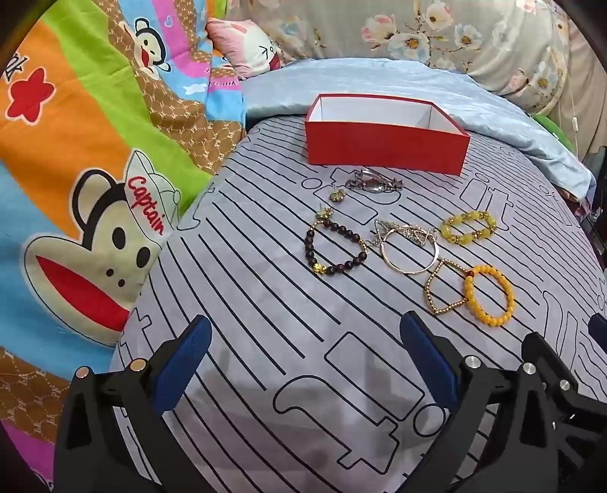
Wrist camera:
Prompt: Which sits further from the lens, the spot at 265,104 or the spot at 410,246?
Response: The spot at 265,104.

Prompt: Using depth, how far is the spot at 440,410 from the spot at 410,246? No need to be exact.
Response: 15 centimetres.

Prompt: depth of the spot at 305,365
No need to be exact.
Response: 15 centimetres.

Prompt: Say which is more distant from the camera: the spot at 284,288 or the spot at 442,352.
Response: The spot at 284,288.

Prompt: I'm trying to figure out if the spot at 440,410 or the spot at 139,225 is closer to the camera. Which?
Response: The spot at 440,410.

